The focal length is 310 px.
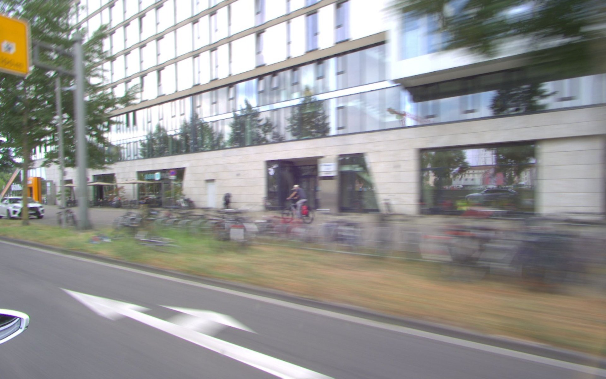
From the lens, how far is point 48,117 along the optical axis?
14285 millimetres

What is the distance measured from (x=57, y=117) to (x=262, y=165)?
12419mm

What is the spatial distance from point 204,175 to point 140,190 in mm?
10877

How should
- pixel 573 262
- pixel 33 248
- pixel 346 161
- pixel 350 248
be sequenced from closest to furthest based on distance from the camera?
pixel 573 262, pixel 350 248, pixel 33 248, pixel 346 161

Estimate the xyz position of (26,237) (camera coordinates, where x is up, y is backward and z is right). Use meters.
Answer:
(-1.41, -10.77, -9.64)

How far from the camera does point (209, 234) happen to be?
31.9 ft

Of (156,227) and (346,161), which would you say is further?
(346,161)

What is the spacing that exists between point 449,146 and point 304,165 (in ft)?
36.3

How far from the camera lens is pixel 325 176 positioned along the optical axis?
782 inches

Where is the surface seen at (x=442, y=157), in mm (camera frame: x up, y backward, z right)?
(1996, -17135, 7671)

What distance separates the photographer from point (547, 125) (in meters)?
14.3

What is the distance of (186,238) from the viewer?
31.3 feet

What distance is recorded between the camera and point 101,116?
16873 millimetres

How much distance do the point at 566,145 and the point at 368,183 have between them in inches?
406

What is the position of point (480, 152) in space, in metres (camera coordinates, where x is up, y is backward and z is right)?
(2.18, -16.33, 9.34)

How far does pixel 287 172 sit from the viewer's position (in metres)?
26.5

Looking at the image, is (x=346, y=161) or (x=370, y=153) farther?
(x=346, y=161)

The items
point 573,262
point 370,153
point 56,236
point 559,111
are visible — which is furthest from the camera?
point 370,153

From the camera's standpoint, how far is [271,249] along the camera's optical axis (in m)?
7.97

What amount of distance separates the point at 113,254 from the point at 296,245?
441 centimetres

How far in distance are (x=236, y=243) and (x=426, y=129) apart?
43.1 feet

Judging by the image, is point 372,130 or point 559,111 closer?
point 559,111

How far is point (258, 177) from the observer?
940 inches
